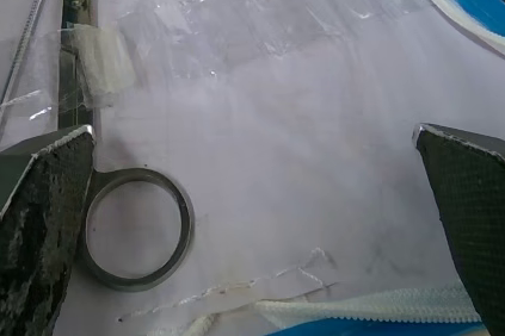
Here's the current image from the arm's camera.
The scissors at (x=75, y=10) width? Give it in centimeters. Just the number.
2.3

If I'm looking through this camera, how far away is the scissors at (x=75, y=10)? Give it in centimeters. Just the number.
13.4

